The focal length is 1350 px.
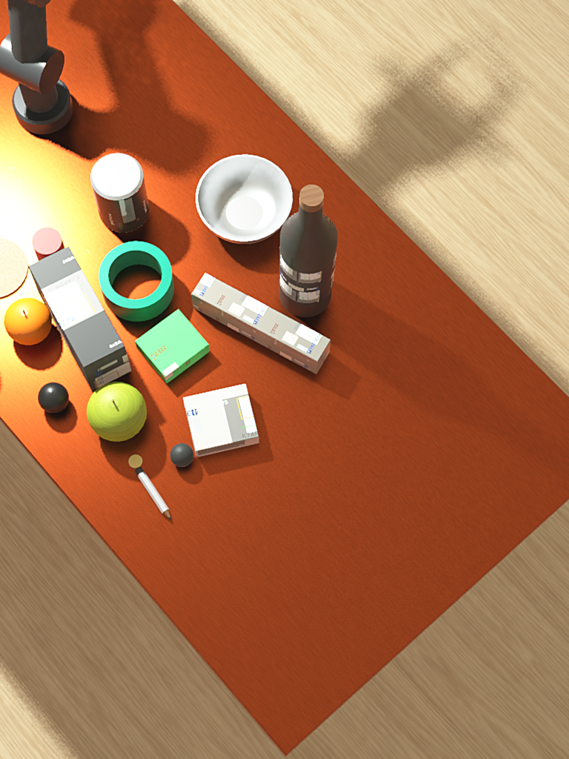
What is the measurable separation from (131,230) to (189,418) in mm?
311

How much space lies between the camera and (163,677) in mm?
2535

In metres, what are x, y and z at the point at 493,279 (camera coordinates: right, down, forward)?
(0.436, -0.208, 2.821)

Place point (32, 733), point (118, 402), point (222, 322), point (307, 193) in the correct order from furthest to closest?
1. point (32, 733)
2. point (222, 322)
3. point (118, 402)
4. point (307, 193)

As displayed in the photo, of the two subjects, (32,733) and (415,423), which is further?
(32,733)

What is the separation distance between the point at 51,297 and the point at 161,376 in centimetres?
18.8

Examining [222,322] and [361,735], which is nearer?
[222,322]

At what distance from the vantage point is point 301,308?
191.1 cm

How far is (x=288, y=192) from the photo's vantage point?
1.958 meters

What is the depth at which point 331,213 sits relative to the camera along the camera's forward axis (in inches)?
78.61

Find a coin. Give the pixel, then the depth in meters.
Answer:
(135, 461), 1.861 meters

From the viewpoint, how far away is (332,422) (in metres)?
1.886

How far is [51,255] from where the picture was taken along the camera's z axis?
186.4cm

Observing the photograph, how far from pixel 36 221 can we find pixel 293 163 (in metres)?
0.391

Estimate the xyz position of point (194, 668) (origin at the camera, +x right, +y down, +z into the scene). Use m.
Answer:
(-0.169, 0.542, 2.541)

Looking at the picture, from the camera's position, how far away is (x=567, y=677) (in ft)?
8.346

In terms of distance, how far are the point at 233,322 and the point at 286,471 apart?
0.735 ft

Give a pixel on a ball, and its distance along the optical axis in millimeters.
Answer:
(181, 455), 1834 millimeters

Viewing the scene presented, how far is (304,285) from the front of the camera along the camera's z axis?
1835mm
